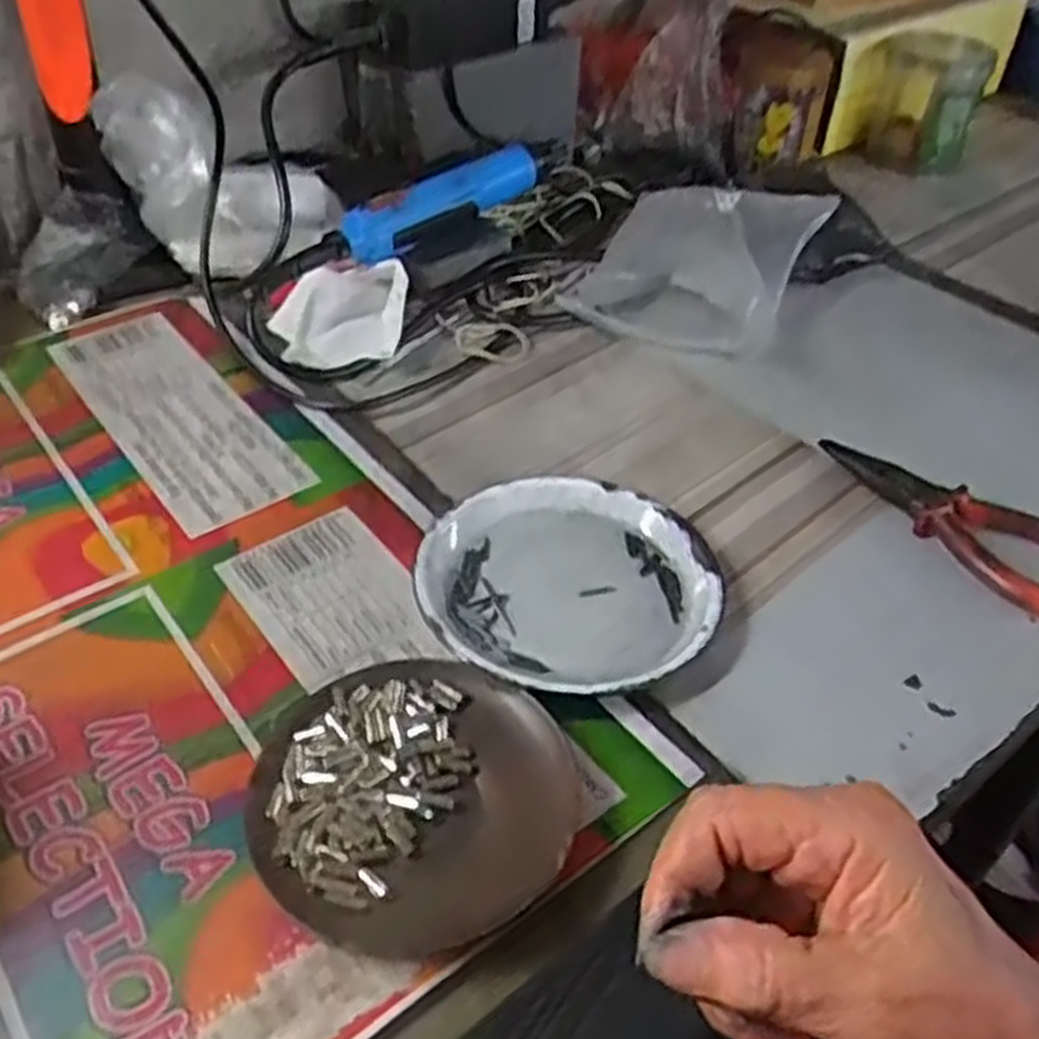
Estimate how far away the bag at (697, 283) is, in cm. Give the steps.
Edge pixels: (558, 303), (837, 197)
True span ≈ 19.8 cm
Span in the image = sqrt((837 - 558)^2 + (303 - 197)^2) = 298 px
Focal length ≈ 960 px
Depth = focal length * true span / span in the image = 960 * 19.8 / 298 = 63.8 cm
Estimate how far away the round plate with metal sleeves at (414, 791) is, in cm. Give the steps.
Edge pixels: (245, 808), (583, 808)
True span ≈ 12.3 cm
Span in the image = 583 - 245 = 338 px
Depth = focal length * true span / span in the image = 960 * 12.3 / 338 = 34.9 cm
